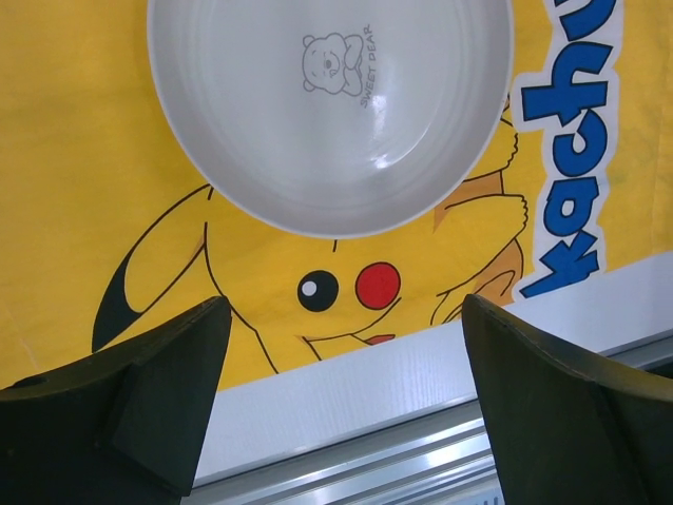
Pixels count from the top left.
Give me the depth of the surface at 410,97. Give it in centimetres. The z-distance from the camera to the surface at 410,97 is 25.5cm.
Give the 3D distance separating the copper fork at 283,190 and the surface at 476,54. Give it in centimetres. I can't spot any copper fork.
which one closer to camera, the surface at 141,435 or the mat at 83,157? For the surface at 141,435 versus the mat at 83,157, closer to the camera is the surface at 141,435.
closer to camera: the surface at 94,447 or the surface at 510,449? Of the surface at 94,447 and the surface at 510,449, nearest the camera position is the surface at 94,447.
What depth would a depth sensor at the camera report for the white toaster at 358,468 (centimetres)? I don't see a white toaster.
